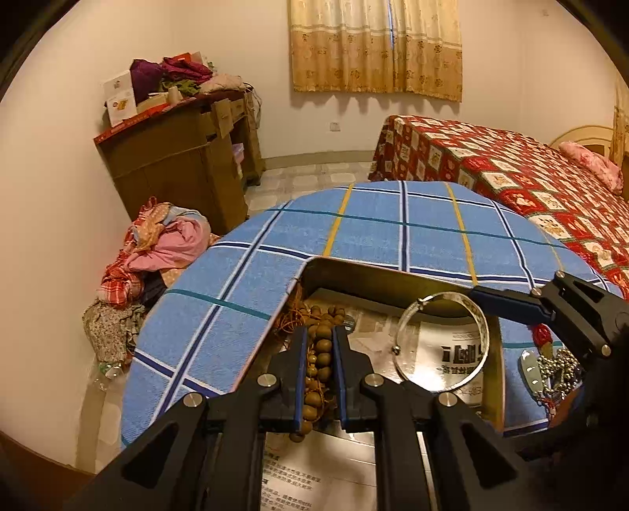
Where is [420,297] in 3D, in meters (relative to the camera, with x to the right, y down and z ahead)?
(0.080, 0.020, 0.175)

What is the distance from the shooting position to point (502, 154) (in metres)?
0.591

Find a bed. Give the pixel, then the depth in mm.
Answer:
(511, 168), 465 mm

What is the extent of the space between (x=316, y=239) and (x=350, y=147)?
6.696 feet

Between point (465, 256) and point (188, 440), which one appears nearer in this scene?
point (188, 440)

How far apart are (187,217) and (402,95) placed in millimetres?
1939

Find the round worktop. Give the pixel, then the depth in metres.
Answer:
[374, 232], 0.268 metres

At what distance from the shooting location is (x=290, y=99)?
161.8 centimetres

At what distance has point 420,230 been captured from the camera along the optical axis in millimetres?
266

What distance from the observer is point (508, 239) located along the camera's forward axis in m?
0.242

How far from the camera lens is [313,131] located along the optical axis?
6.060ft

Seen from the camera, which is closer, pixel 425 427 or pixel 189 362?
pixel 425 427

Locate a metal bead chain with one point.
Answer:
(558,365)

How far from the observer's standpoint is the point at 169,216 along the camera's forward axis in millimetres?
915

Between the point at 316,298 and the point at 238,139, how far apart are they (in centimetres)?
168.8

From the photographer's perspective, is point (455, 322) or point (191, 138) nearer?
point (455, 322)

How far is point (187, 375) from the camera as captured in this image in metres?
0.153

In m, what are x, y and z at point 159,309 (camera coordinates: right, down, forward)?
(-0.158, 0.039, 0.202)

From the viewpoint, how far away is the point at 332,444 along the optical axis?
0.405ft

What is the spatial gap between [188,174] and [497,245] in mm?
1100
